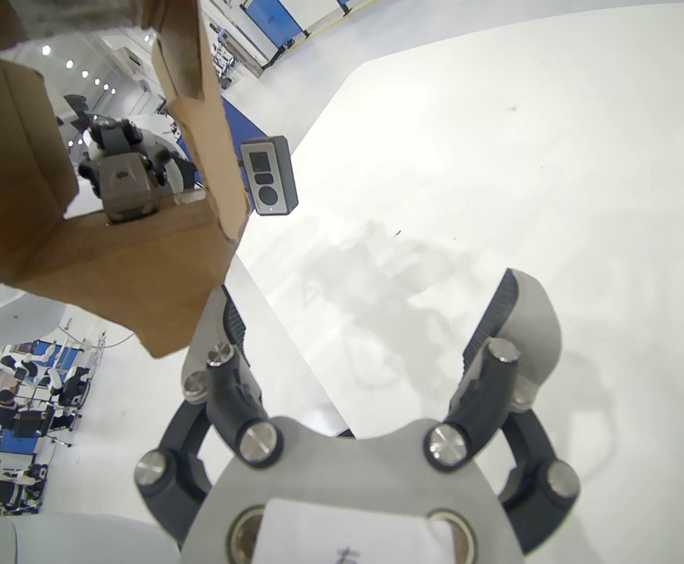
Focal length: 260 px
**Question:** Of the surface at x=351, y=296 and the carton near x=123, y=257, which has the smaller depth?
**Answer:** the carton near x=123, y=257

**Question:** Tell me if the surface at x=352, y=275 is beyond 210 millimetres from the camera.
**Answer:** yes

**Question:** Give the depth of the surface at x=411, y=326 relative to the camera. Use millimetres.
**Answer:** approx. 270 millimetres

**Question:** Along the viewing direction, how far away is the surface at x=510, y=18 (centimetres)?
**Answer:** approx. 141.4 centimetres

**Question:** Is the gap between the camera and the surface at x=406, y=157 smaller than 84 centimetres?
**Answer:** yes

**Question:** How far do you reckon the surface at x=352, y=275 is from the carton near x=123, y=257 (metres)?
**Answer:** approx. 0.276 metres

